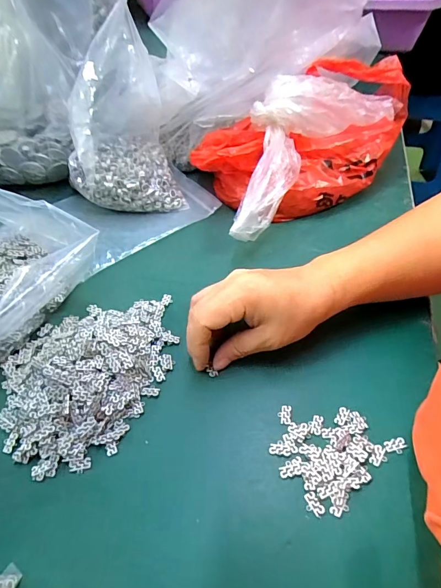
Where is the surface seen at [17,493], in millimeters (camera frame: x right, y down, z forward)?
(-144, 141, 276)

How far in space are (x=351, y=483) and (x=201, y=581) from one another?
11.4 centimetres

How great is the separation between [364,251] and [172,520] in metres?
0.24

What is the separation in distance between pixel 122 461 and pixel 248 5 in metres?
0.42

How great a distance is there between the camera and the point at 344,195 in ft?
1.42

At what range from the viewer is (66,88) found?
1.593 feet

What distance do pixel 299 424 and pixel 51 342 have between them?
21.8cm

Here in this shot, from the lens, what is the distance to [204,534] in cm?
25.1

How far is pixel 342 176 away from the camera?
42.7 centimetres

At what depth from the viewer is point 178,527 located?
0.25 metres

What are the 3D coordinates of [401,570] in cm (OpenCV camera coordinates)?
(11.1, 17.0, 23.0)

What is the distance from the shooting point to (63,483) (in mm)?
277

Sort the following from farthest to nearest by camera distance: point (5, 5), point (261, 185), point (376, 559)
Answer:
point (5, 5) → point (261, 185) → point (376, 559)

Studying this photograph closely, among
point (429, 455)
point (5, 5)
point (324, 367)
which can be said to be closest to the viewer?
point (429, 455)

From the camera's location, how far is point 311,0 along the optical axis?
1.163 ft

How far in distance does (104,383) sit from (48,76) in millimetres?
382

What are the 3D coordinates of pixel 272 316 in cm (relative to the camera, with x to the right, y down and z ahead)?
(3.9, 1.7, 28.7)

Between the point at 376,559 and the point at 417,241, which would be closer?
the point at 376,559

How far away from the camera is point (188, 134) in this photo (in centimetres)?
49.0

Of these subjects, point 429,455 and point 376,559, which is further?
point 376,559

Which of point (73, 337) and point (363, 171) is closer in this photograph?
point (73, 337)

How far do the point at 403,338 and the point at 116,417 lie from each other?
0.24 m

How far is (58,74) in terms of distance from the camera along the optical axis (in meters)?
0.48
